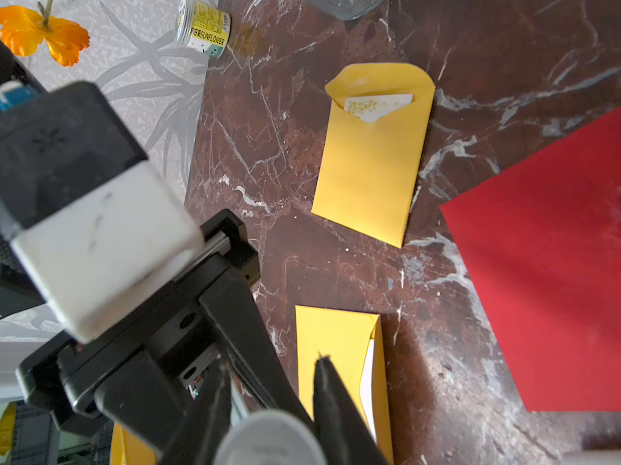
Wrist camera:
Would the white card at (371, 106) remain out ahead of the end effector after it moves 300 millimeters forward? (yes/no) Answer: No
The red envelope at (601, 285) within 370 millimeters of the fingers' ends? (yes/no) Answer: Yes
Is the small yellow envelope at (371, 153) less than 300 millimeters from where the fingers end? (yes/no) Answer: Yes
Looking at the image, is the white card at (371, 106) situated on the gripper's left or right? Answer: Right
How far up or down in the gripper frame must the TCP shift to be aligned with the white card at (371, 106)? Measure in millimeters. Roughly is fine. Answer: Up 28 millimeters
